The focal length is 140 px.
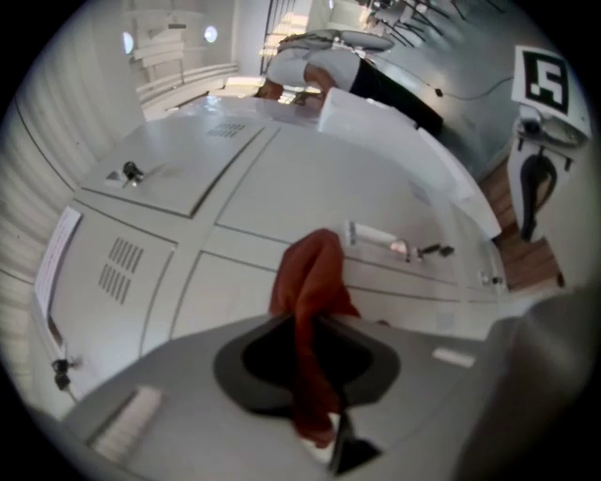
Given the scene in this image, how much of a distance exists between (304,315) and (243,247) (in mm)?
85

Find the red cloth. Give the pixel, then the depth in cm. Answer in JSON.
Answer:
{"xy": [315, 273], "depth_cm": 10.7}

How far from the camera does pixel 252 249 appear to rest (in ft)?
0.440

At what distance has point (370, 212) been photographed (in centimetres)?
19.4

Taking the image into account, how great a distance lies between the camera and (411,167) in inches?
13.16

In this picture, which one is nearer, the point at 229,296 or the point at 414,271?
the point at 229,296

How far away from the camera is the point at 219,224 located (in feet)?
0.450

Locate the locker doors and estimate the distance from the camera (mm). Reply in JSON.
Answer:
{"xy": [283, 193], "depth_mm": 174}

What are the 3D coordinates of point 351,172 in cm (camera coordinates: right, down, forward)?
(8.8, -12.2, 22.9)

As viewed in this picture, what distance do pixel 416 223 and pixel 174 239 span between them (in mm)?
357

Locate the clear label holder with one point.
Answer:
[376, 236]

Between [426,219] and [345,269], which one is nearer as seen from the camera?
[345,269]

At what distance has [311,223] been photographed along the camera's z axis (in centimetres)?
16.2

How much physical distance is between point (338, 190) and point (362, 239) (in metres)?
0.082

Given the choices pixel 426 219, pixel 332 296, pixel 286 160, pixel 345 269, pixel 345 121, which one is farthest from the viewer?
pixel 345 121

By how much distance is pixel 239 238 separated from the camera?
0.136 m

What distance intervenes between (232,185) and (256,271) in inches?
4.56

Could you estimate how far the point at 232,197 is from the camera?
0.155 m

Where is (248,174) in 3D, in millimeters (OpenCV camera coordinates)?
(-74, -91, 176)

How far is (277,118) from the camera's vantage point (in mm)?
405
